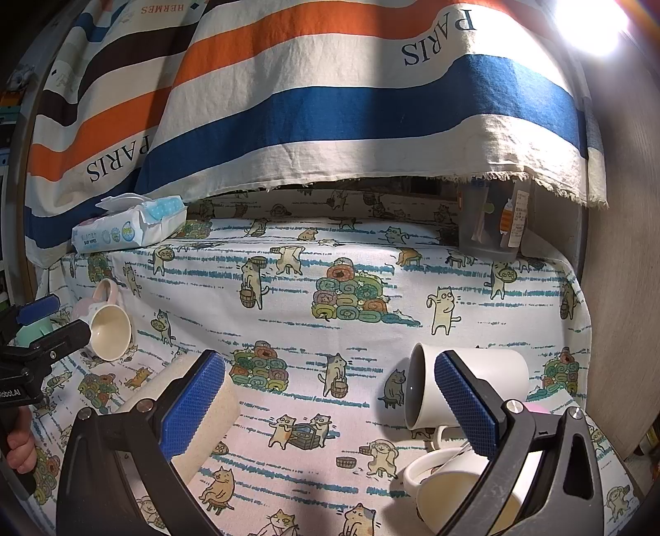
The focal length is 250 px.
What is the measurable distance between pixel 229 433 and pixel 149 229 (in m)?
0.266

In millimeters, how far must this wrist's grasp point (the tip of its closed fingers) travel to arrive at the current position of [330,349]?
140

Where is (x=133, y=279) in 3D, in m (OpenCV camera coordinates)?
(-0.276, 0.003, 0.276)

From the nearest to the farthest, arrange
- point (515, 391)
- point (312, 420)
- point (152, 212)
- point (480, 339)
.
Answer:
1. point (515, 391)
2. point (312, 420)
3. point (480, 339)
4. point (152, 212)

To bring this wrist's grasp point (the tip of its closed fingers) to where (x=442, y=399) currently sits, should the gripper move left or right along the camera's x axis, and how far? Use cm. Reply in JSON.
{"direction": "right", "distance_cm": 8.9}

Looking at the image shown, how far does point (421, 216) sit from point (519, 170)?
0.746ft

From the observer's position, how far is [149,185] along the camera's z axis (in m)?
0.311

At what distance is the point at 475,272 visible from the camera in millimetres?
233

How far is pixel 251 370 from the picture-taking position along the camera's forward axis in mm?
278

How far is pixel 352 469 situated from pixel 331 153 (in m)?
0.303

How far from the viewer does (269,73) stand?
222 mm

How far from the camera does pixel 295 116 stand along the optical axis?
22.9 centimetres

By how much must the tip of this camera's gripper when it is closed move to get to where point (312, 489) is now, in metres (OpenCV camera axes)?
(-0.015, 0.123, 0.012)

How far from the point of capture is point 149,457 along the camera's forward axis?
0.040 meters

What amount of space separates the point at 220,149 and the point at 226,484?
1.244ft

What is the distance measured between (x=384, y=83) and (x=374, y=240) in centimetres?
19.4

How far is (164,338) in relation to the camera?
29.4cm

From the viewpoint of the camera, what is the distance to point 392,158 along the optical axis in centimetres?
25.5

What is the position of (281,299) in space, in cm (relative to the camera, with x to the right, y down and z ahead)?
(-5.1, 2.2, 25.7)

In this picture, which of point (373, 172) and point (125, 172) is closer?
point (373, 172)

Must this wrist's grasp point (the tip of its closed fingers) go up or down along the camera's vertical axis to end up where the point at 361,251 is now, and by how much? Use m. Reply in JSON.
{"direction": "up", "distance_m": 0.062}

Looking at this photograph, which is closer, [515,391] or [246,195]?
[515,391]

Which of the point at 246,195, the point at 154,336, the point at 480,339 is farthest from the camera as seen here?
the point at 246,195

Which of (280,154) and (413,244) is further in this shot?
(413,244)

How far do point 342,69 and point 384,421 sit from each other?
0.377 m

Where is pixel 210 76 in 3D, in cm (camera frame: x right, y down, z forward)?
(-16.0, -26.9, 22.8)

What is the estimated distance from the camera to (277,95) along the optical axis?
223 millimetres
